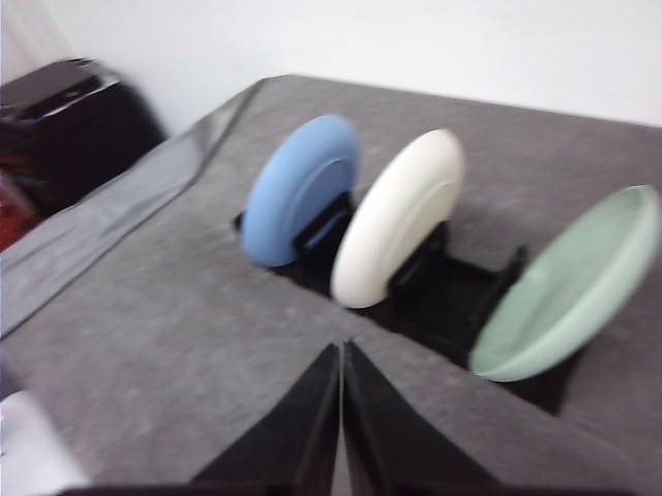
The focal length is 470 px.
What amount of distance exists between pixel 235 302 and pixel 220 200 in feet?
0.791

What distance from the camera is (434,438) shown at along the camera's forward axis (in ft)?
0.256

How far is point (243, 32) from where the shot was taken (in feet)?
3.713

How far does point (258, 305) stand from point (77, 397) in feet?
0.742

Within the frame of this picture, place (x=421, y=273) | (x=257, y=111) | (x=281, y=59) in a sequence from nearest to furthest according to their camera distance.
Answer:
(x=421, y=273) < (x=257, y=111) < (x=281, y=59)

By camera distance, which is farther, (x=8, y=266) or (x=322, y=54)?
(x=322, y=54)

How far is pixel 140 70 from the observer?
1.637m

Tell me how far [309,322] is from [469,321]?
0.179m

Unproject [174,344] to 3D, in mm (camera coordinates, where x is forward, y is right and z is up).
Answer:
(565, -199, -118)

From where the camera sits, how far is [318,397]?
92 millimetres

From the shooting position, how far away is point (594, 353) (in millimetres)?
438

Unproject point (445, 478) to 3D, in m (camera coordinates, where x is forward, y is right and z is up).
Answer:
(0.067, 0.015, -0.033)

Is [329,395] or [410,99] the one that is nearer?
[329,395]

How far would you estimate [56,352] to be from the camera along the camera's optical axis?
1.962ft

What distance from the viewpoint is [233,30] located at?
114.9cm

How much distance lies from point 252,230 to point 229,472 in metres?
0.438

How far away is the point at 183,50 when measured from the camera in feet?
4.442

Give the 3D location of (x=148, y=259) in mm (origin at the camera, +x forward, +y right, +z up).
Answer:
(701, -286, -20)

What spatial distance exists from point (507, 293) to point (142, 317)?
45.0 centimetres

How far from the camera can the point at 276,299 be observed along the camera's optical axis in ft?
1.911

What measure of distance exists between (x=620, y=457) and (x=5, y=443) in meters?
0.605

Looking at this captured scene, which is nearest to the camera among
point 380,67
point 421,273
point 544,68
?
point 421,273

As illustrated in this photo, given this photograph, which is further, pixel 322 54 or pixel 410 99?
pixel 322 54
